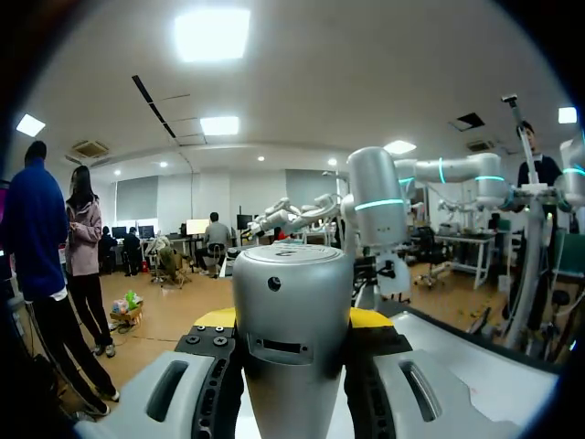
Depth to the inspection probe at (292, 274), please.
0.07 m

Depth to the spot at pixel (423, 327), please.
0.43 m

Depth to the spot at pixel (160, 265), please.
2.92 m

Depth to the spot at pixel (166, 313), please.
1.86 m

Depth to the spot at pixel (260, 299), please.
0.07 m

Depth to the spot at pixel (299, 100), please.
2.17 m

